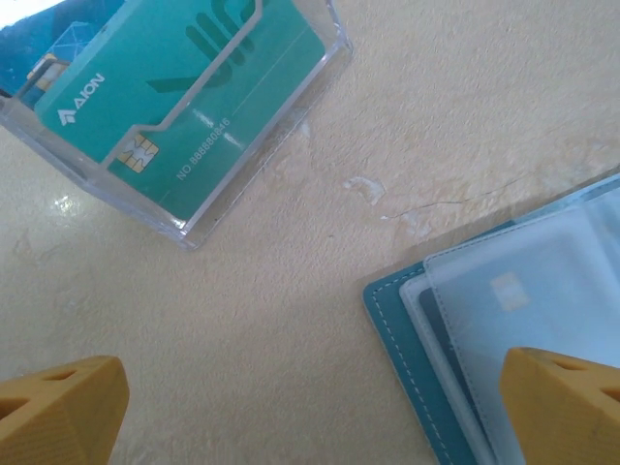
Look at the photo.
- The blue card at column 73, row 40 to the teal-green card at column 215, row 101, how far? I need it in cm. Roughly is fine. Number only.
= 5
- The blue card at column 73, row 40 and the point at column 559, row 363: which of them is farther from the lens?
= blue card at column 73, row 40
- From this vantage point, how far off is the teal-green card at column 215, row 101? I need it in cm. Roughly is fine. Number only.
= 13
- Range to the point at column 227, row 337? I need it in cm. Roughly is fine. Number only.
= 14
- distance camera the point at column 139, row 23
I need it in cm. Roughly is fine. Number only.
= 11
